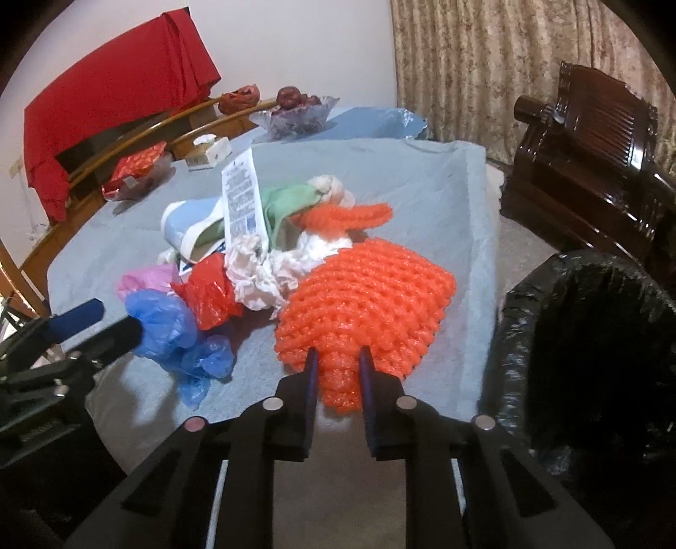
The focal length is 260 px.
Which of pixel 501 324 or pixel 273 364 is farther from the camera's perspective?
pixel 273 364

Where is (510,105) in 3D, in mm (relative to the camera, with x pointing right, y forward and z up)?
(1258, 1224, 1336)

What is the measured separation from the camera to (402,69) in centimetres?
172.6

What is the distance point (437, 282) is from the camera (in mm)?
138

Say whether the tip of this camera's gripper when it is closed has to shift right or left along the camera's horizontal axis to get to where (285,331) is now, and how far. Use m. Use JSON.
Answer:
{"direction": "left", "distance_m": 0.030}

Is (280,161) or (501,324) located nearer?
(501,324)

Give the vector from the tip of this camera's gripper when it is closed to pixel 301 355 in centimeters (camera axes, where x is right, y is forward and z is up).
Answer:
(-2.0, 0.1, 0.1)

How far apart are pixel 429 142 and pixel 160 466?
0.51 meters

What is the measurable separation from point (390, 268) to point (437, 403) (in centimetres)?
8.1

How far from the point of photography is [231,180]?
0.21 m

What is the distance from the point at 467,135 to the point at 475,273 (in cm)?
219.6

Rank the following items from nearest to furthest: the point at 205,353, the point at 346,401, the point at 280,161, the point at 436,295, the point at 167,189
the point at 346,401, the point at 436,295, the point at 205,353, the point at 280,161, the point at 167,189

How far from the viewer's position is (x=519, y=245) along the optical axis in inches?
36.63

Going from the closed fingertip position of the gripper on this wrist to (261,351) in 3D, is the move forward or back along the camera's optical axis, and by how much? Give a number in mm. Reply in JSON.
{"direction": "forward", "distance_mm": 52}

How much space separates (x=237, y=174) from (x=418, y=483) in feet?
0.80

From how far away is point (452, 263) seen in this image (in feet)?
0.65

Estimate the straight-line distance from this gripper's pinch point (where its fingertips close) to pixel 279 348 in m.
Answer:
0.04

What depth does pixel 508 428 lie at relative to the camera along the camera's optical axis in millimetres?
94

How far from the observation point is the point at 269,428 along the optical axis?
0.07m

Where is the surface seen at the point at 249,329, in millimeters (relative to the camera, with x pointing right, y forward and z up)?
(-70, 197, -33)

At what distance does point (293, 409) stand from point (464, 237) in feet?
0.66

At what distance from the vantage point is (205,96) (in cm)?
96.8

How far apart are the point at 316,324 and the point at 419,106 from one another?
2537mm

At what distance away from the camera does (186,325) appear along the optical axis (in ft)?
0.45

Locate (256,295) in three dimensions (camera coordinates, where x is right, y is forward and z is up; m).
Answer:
(-0.053, 0.162, -0.005)

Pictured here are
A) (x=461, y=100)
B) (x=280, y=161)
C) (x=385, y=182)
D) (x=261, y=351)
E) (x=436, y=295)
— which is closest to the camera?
(x=436, y=295)
